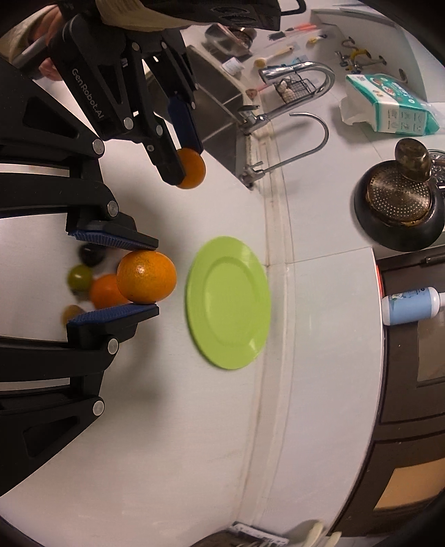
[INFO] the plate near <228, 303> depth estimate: 345 millimeters
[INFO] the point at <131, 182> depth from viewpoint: 247 millimeters
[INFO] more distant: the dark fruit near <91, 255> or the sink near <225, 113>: The sink
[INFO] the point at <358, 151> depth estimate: 371 millimeters
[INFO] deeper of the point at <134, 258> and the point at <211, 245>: The point at <211, 245>
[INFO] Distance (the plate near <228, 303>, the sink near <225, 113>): 607 millimeters
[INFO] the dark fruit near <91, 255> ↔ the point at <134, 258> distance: 101 millimeters
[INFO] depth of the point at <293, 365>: 374 millimeters
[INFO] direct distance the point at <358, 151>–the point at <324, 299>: 404 millimeters
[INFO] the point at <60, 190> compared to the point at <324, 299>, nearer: The point at <60, 190>
